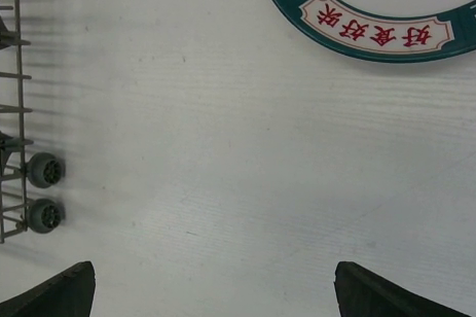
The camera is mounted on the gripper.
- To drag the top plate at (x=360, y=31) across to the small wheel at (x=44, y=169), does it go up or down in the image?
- Down
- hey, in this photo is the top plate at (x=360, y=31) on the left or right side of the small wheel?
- Right
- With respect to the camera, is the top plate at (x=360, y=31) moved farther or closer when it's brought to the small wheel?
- Farther
